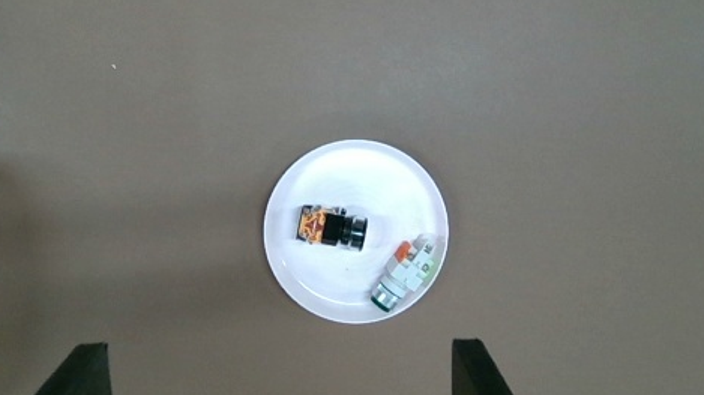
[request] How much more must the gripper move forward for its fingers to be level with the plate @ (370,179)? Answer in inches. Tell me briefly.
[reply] 16.8 inches in the pointing direction.
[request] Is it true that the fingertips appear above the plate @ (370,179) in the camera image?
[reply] No.
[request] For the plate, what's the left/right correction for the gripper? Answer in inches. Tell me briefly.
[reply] Just about 2.6 inches right.
